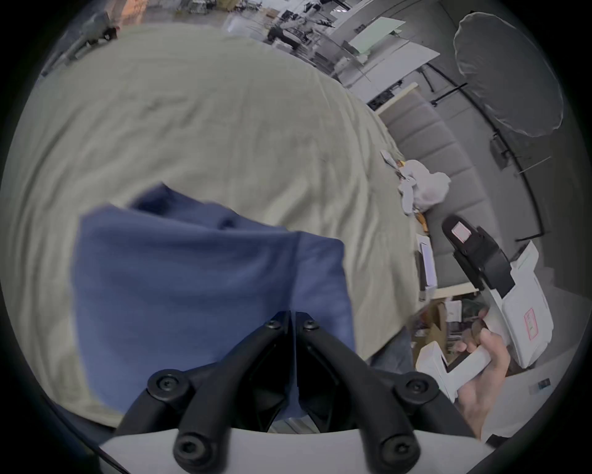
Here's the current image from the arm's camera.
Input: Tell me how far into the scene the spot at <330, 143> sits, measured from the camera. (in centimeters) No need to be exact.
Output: 35
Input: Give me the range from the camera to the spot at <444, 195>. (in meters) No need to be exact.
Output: 0.54
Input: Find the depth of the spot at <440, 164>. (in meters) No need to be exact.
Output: 0.61
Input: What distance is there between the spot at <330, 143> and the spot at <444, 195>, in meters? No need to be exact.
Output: 0.57
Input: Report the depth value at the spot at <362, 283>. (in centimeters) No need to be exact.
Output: 27
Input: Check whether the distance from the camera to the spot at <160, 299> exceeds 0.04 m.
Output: yes
